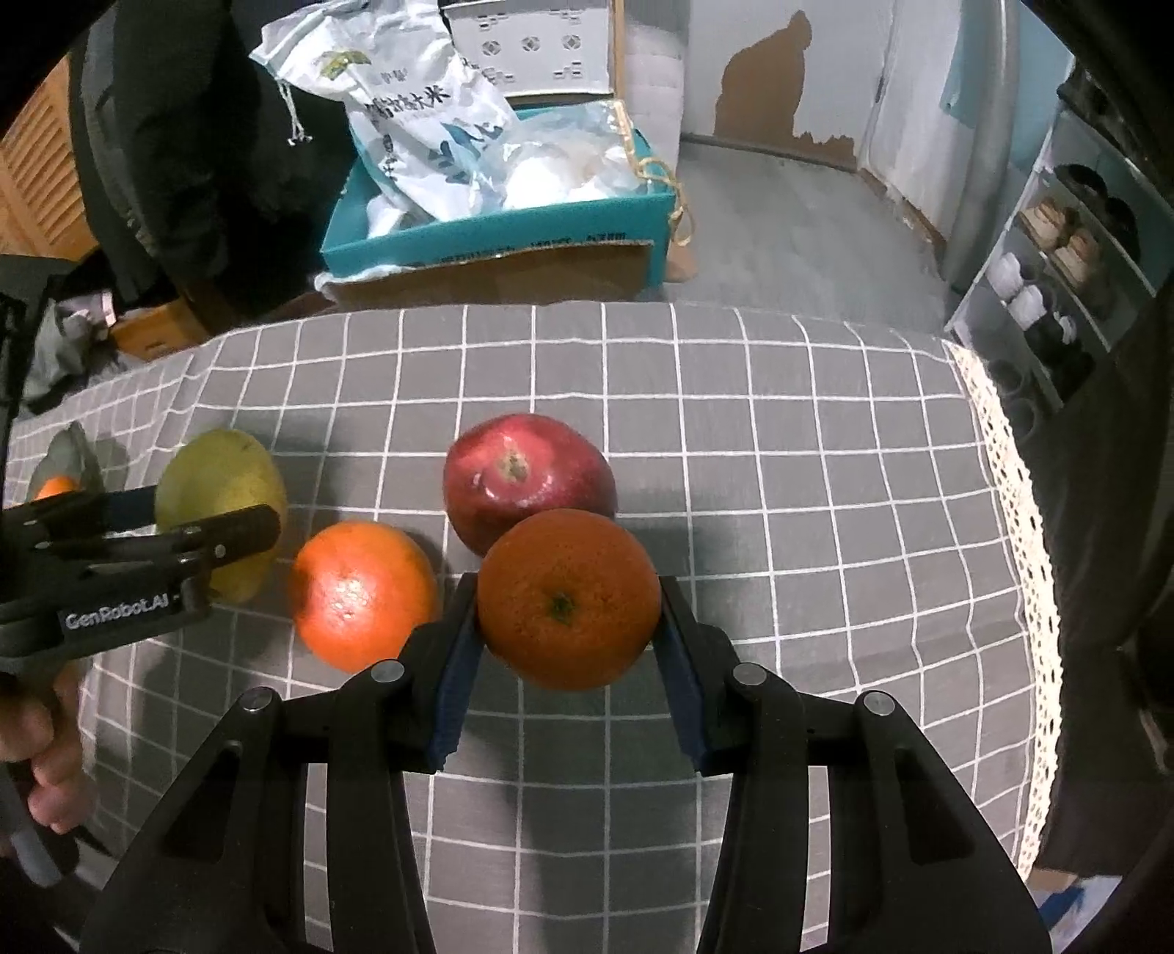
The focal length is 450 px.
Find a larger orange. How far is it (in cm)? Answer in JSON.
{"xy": [569, 591], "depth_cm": 8.9}
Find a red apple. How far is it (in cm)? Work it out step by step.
Pixel: (519, 465)
Edge pixels: (445, 499), (601, 454)
Size in pixels = √((601 − 445)² + (499 − 454)²) = 162 px
Physical size ≈ 6.4 cm
Depth = focal length × physical size ÷ size in pixels = 450 × 6.4 ÷ 162 = 17.8 cm
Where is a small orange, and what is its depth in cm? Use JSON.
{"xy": [360, 581], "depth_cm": 15.5}
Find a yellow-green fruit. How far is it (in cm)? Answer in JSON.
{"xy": [221, 472], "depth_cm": 15.1}
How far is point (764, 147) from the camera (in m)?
1.14
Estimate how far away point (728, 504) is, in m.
0.22
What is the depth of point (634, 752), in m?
0.17
